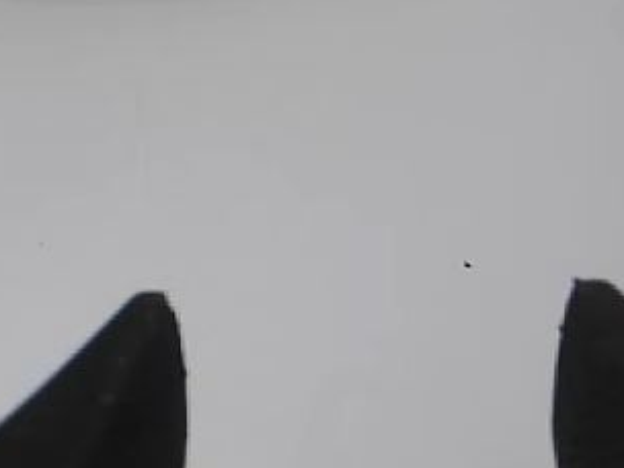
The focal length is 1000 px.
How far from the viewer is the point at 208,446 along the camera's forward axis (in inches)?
13.86

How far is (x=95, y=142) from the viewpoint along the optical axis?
1.406 feet

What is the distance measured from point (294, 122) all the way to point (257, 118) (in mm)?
16

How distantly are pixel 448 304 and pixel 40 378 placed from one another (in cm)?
14.8

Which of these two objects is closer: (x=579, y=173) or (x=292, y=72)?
(x=579, y=173)

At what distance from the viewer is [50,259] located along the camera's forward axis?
1.302 feet

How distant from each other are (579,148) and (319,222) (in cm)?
11.5

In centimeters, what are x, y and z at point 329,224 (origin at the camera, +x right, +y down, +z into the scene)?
(0.7, -0.4, 40.0)

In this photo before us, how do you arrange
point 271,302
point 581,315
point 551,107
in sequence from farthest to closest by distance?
point 551,107
point 271,302
point 581,315

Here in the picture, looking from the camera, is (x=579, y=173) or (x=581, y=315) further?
(x=579, y=173)

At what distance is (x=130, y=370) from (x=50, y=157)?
34.2 centimetres

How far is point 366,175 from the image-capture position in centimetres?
41.2

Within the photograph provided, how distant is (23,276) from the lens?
393 millimetres

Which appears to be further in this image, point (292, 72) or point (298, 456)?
point (292, 72)

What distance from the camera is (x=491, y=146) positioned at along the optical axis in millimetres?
418

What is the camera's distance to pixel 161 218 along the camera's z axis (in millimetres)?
405

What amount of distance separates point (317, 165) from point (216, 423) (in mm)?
116

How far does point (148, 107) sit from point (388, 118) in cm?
10.4

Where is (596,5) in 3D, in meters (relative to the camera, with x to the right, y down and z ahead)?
(0.135, -0.108, 0.463)

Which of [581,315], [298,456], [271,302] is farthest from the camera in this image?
[271,302]

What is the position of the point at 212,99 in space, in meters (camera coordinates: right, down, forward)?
(-0.043, -0.059, 0.440)

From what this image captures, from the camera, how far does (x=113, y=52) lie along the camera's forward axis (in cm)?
45.9

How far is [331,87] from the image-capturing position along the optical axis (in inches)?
17.35
